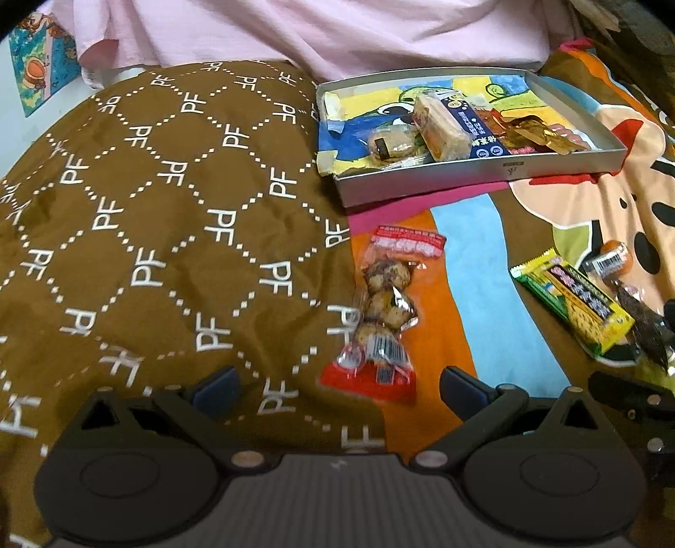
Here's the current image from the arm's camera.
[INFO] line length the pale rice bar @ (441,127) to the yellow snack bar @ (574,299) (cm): 18.6
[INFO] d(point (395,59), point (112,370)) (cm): 51.6
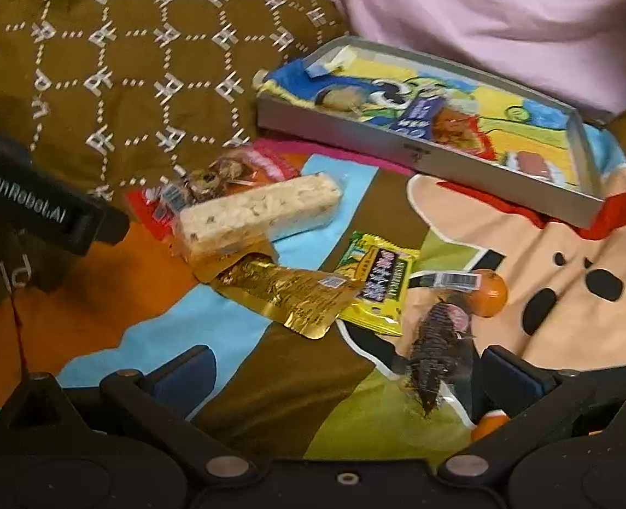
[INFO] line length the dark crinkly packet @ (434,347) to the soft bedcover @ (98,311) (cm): 19.4
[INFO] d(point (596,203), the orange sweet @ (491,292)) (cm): 14.3
